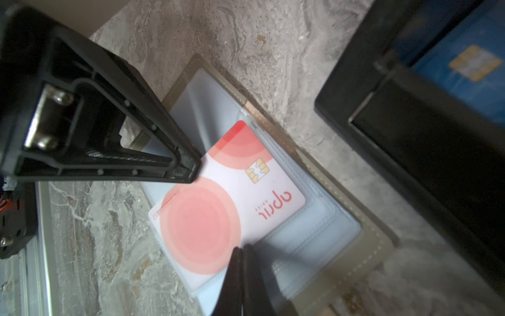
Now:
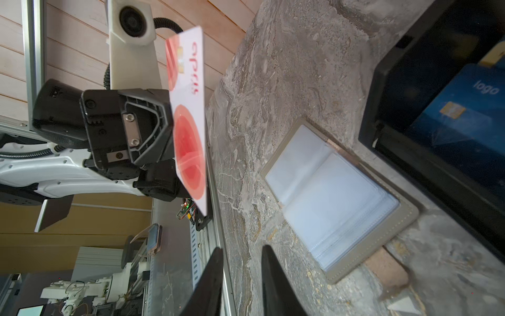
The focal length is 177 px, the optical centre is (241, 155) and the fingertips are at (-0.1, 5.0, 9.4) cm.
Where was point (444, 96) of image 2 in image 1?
[462, 36]
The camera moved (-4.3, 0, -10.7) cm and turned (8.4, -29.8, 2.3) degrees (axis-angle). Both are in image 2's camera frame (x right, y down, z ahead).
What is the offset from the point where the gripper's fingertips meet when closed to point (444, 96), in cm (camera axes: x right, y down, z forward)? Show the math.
Same point in image 1: (462, 36)
Lens distortion: small
Without the rotation = (462, 36) rotated by (-8.4, 29.8, -2.3) degrees = (1055, -169)
Shift in x = 1055 - 444 = 611 px
Pixels from centre = 1055 - 241 = 814 px
Depth = (focal length * move right - pixels from centre * move ahead) / shift = (177 * (-4.3) - 814 * (-10.7)) / 611 = (-761.1 - (-8709.8)) / 611 = 7948.7 / 611 = 13.0 cm
Right of the camera: about 15.0 cm
Down from the camera: about -4.1 cm
Offset = (right, down, depth) - fingertips = (15.0, -4.1, 13.0) - (-0.1, 5.0, 9.4) = (15.1, -9.1, 3.6) cm
Would closing now pinch that exact spot? no
